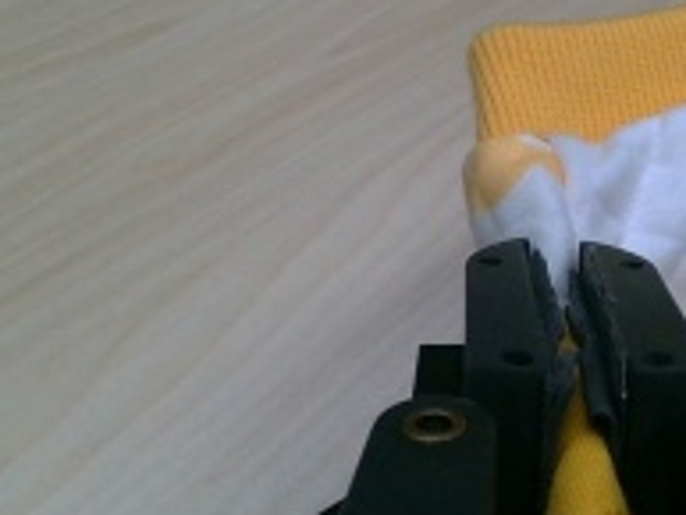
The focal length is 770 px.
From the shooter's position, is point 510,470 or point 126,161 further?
point 126,161

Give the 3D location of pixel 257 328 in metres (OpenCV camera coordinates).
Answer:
(-0.024, 0.021, 0.240)

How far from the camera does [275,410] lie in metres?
0.224

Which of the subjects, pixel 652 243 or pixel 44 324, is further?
pixel 44 324

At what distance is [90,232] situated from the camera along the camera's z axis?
269 mm

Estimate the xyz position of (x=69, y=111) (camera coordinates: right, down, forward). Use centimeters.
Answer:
(-9.7, -5.3, 30.4)

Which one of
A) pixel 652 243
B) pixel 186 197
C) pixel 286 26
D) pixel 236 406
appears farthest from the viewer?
pixel 286 26

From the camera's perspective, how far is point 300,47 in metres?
0.315

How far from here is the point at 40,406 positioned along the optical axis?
0.764 ft

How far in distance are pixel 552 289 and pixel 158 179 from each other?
0.674 ft

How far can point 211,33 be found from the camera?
1.063 feet

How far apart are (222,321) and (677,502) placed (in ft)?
0.605

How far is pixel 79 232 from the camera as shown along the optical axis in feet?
0.884

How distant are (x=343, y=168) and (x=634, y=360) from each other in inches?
8.15

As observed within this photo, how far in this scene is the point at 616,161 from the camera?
108 millimetres

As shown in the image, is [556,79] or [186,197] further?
[186,197]

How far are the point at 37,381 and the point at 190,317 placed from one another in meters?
0.044

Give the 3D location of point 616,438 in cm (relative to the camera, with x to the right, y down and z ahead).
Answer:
(2.8, 1.9, 7.6)

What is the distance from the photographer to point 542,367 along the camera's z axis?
0.077 metres

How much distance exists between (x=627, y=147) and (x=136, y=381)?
16.8 centimetres

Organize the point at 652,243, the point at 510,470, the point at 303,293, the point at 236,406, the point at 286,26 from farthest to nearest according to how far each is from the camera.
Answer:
the point at 286,26 > the point at 303,293 > the point at 236,406 > the point at 652,243 > the point at 510,470

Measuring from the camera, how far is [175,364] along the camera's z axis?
0.236 meters

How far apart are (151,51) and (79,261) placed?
0.331 ft
